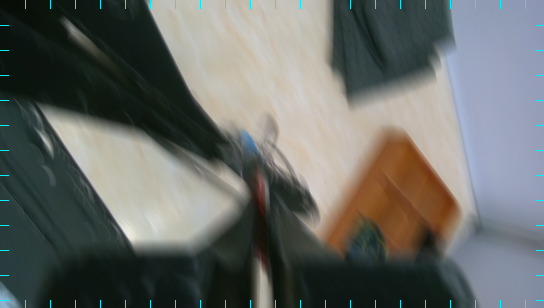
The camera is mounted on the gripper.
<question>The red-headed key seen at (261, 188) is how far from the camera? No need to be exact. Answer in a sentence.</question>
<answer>The range from the camera to the red-headed key seen at (261, 188) is 12 cm.</answer>
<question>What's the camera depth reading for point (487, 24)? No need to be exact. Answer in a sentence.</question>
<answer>Point (487, 24) appears at a camera distance of 54 cm.</answer>
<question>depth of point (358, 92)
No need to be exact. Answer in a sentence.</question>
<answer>The distance from the camera to point (358, 92) is 48 cm.</answer>
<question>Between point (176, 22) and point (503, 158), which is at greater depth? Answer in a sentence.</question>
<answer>Between point (176, 22) and point (503, 158), the greater distance from the camera belongs to point (503, 158).</answer>
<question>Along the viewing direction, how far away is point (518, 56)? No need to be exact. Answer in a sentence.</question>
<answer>Along the camera's viewing axis, point (518, 56) is 53 cm out.</answer>
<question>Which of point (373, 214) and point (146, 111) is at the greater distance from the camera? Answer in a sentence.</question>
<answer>Of the pair point (373, 214) and point (146, 111), the one farther out is point (373, 214).</answer>
